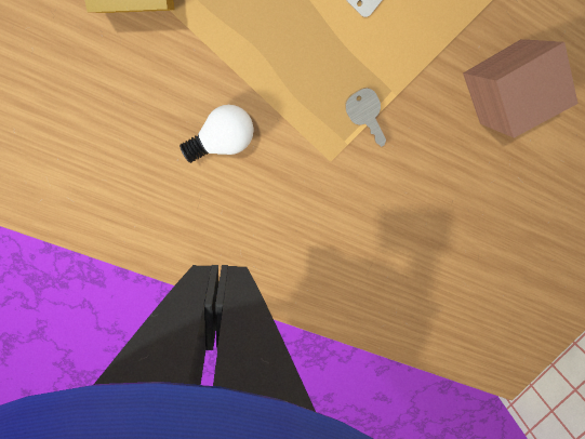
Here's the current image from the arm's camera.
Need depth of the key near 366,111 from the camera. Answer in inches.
12.6in.

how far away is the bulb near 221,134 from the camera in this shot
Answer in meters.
Estimated at 0.284m.

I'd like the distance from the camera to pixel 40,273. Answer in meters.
The depth is 1.006m.

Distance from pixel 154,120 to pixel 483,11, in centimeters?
About 25.3cm apart.

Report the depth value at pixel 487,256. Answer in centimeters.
Depth: 40.3cm.

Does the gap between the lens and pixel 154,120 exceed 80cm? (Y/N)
N

